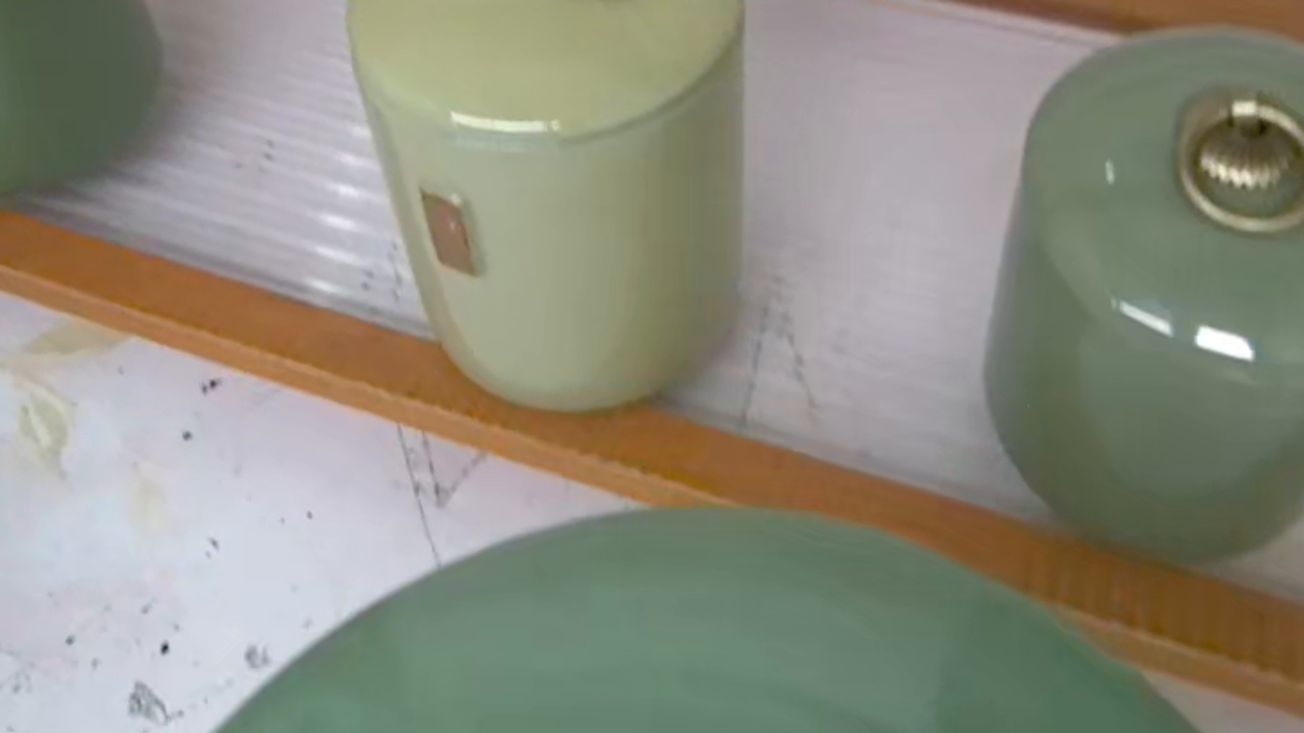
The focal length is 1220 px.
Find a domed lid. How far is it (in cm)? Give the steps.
Pixel: (544, 6)
Opposite edges: (347, 2), (741, 2)
Span in the image = 741 - 347 = 394 px
True span ≈ 7.7 cm
Depth = focal length × true span / span in the image = 1220 × 7.7 / 394 = 23.8 cm
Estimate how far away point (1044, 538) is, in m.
0.26
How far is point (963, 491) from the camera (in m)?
0.28
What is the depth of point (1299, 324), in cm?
19.5
